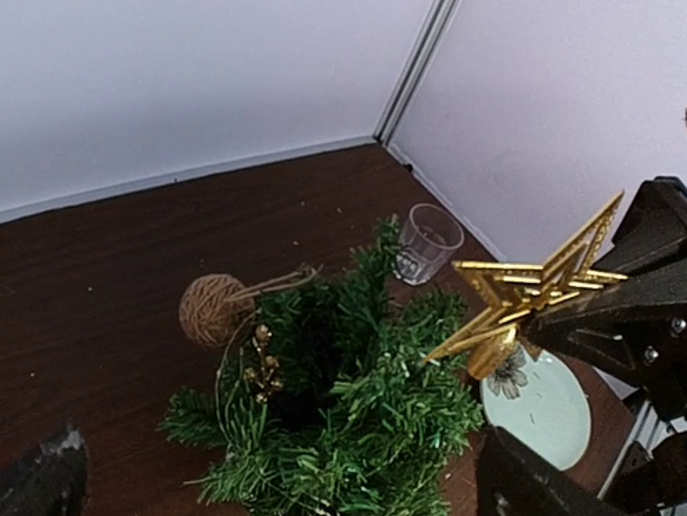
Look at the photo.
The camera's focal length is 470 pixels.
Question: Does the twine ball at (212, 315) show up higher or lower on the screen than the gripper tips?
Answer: The twine ball at (212, 315) is higher in the photo.

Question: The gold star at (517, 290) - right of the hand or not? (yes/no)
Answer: Yes

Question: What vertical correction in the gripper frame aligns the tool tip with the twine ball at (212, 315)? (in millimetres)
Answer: It's 100mm down in the gripper's frame.

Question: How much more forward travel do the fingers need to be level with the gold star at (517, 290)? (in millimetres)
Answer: Around 56mm to go.

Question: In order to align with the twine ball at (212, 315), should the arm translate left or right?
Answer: Looks like left.

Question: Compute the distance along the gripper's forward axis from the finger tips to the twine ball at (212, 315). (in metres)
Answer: 0.189m or so.

